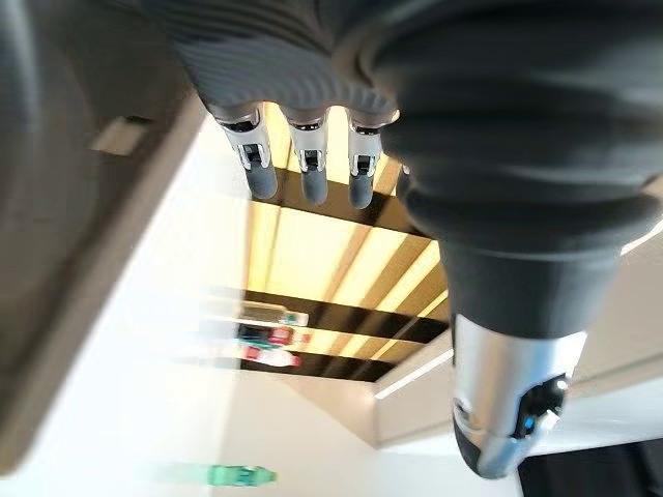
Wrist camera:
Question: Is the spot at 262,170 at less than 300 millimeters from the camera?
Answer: Yes

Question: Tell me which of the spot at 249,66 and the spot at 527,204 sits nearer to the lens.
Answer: Going with the spot at 527,204.

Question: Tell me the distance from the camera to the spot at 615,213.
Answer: Looks like 52 millimeters.

